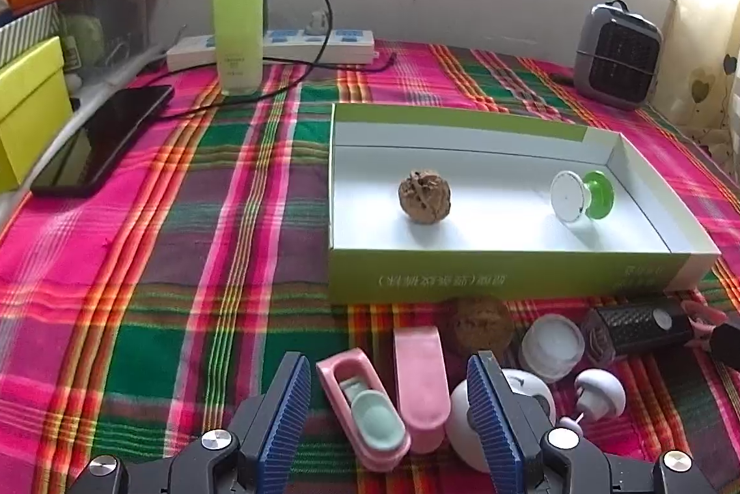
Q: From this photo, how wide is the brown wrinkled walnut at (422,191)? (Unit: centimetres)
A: Looks like 2.8 centimetres.
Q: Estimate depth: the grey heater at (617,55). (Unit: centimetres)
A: Roughly 40.5 centimetres from the viewpoint.
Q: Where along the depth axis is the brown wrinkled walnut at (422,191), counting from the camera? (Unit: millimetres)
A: 214 millimetres from the camera.
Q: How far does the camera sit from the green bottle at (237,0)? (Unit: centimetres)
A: 28.5 centimetres or so.
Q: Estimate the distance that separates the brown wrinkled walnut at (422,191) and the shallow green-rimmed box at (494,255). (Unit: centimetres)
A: 6.3 centimetres
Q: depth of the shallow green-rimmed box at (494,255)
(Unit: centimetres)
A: Looks like 16.9 centimetres.
